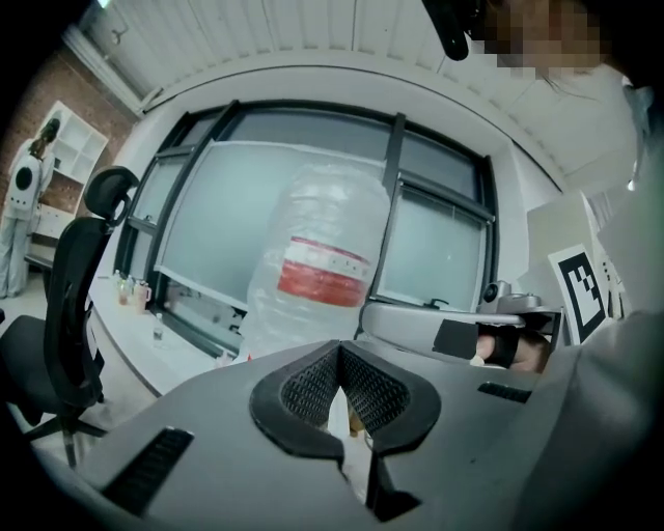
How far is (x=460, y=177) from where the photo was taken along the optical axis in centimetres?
99.6

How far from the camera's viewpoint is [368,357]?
0.267ft

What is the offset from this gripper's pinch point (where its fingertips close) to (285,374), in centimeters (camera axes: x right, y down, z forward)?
(-3.1, -0.2, -4.7)

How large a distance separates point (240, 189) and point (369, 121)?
46.69 inches

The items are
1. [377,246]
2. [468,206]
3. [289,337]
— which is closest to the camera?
[289,337]

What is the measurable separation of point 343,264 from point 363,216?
0.099 meters

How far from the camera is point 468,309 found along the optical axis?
2.829 feet

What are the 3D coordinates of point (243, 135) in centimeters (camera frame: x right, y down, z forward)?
(-82.9, -117.0, 107.0)

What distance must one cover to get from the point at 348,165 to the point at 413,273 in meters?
0.835

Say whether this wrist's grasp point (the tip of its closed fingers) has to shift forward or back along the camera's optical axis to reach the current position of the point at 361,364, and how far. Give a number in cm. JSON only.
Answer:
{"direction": "back", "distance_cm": 3.0}

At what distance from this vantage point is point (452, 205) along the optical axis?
88.5 centimetres

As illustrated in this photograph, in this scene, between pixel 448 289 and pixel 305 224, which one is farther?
pixel 448 289

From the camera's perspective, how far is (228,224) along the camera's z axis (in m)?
0.950

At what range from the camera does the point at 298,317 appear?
25.8 cm

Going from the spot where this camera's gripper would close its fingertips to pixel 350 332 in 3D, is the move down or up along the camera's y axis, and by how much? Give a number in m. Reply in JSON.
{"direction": "down", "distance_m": 0.091}

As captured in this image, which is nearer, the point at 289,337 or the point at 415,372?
the point at 415,372

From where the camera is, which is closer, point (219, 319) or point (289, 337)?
point (289, 337)

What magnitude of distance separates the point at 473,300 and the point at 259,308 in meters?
1.259

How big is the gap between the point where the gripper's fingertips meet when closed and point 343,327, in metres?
0.199

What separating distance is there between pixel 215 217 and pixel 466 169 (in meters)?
2.072

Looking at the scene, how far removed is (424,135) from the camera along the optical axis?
3.323 feet

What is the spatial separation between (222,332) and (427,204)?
5.593 ft

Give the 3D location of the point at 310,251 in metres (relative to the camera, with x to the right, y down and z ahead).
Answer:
(-0.040, -0.021, 0.261)

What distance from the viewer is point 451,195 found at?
2.775 ft

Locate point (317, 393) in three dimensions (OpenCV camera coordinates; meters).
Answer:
(-0.010, 0.079, 0.079)

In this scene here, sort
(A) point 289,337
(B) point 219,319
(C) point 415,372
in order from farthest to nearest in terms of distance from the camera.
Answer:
(B) point 219,319, (A) point 289,337, (C) point 415,372

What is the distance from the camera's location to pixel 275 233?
0.280 m
